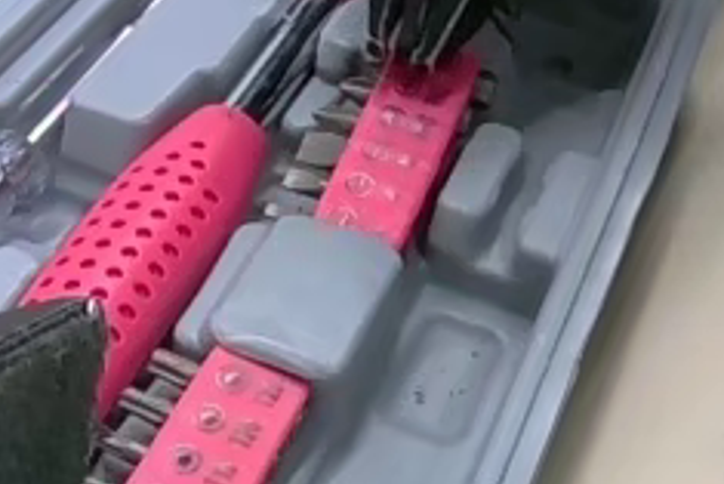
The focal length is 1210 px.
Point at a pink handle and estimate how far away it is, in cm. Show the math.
Location: (149, 238)
Edge pixels: (94, 205), (197, 283)
Size in pixels = sqrt((197 - 94)**2 + (283 - 205)**2) = 129 px
Physical size ~ 2.0 cm
Depth = focal length * physical size / size in pixels = 1210 * 2.0 / 129 = 18.8 cm
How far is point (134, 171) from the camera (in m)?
0.196
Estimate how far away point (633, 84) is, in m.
0.235
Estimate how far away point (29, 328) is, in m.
0.088
